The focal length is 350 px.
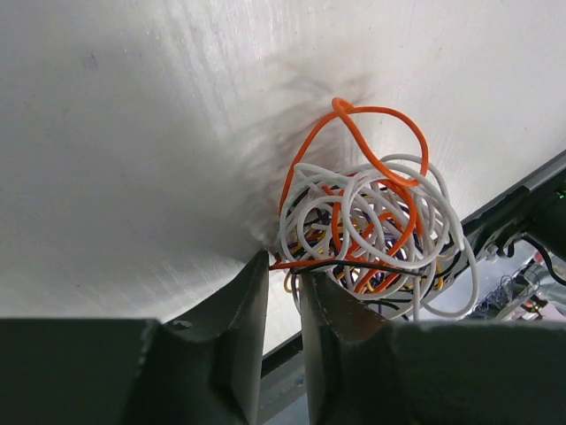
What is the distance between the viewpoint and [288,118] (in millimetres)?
104

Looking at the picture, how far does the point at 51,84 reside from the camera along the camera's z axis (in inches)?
2.56

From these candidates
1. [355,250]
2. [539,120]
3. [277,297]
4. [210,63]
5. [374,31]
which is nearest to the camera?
[210,63]

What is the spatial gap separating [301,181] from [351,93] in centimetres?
3.3

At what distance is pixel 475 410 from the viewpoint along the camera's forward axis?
2.8 cm

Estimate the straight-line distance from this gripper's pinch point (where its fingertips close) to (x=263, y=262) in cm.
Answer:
2.3

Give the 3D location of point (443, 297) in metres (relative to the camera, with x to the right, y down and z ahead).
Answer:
(0.215, 0.107, 0.470)

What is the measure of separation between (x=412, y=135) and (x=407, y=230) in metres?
0.046

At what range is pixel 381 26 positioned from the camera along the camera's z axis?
0.327 feet

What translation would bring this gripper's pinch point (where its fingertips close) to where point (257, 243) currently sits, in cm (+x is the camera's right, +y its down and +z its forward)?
(-0.9, -0.7, -1.1)

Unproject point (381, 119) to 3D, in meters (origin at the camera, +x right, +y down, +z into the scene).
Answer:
(0.036, -0.037, 0.129)

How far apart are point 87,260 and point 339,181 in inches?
3.17

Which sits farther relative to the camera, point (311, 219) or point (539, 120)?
point (539, 120)

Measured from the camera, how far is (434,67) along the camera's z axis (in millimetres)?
126

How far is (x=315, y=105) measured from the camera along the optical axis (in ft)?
0.348

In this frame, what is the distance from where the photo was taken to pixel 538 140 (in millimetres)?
252

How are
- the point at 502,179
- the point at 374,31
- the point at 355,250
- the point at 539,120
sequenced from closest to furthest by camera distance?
the point at 374,31
the point at 355,250
the point at 539,120
the point at 502,179

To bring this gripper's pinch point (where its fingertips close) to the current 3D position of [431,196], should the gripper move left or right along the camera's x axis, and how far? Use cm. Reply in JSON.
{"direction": "right", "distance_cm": 5.5}

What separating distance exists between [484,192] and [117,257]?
0.260 meters

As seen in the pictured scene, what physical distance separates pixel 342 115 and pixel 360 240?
0.131ft

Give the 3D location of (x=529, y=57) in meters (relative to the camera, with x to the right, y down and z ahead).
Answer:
(0.114, -0.075, 0.161)

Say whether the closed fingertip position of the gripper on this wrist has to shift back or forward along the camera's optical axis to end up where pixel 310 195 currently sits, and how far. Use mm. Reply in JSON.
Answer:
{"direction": "back", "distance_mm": 22}

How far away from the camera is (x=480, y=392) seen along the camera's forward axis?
0.095ft

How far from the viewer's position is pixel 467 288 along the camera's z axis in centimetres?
52.9

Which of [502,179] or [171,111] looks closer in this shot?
[171,111]

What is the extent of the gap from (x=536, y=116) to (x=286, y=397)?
305 mm

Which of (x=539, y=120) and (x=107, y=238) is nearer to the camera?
(x=107, y=238)
